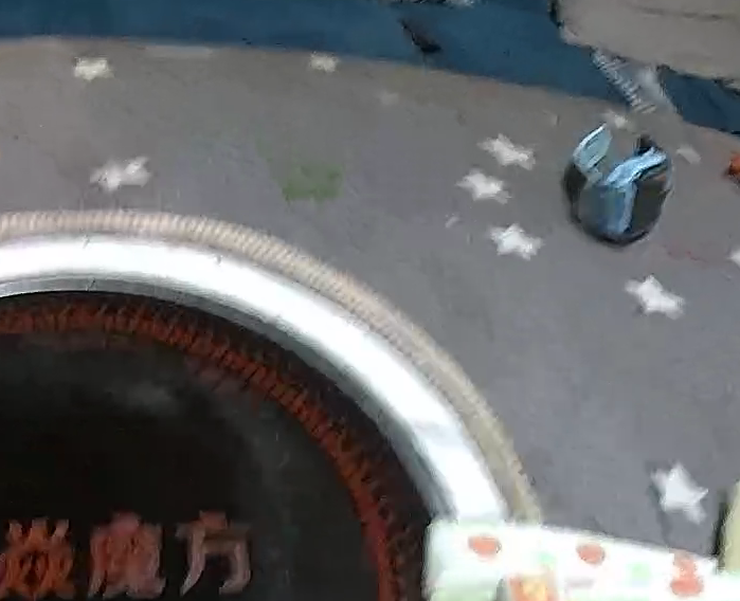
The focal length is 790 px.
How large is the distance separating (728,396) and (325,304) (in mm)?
174

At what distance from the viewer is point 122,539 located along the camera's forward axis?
0.206 meters

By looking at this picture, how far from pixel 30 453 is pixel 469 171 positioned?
0.259 metres

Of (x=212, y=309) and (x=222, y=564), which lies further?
(x=212, y=309)

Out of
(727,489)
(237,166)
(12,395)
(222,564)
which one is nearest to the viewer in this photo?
(222,564)

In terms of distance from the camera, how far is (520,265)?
346 millimetres

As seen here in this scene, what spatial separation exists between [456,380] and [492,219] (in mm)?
117

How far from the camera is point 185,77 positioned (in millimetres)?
418

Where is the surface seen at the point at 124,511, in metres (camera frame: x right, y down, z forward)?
(-0.072, 0.057, 0.213)

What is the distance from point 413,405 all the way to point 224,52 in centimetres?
28.5

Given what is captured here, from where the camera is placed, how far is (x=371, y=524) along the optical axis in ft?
0.746

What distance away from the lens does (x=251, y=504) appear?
0.738ft

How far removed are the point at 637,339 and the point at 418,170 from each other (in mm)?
137

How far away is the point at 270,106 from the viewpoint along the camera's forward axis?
411 mm

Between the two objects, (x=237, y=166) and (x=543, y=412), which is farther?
(x=237, y=166)

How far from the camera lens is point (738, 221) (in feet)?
1.488

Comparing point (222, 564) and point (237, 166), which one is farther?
point (237, 166)

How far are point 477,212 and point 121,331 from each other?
0.179 metres

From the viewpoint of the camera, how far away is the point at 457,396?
0.273 meters

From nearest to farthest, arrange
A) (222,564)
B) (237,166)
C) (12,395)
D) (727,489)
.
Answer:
(222,564)
(12,395)
(727,489)
(237,166)

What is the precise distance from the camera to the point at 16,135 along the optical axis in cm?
34.5

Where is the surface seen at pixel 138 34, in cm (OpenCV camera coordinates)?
(-39.7, -46.2, 124.7)

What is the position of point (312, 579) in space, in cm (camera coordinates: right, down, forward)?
(-1.7, 7.6, 20.9)
